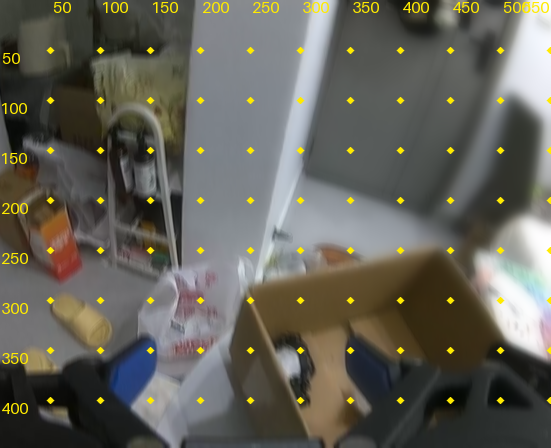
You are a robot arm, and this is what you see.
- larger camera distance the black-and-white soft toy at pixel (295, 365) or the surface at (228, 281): The surface at (228, 281).
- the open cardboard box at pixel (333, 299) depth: 30.7 cm.
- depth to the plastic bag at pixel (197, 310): 96.8 cm.
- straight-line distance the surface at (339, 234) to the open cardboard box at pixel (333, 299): 133.2 cm.
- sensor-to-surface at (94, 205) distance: 114.1 cm.
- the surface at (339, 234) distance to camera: 161.7 cm.
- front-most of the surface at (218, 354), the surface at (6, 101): The surface at (218, 354).
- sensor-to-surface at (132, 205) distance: 114.7 cm.
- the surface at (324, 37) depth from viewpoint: 115.2 cm.
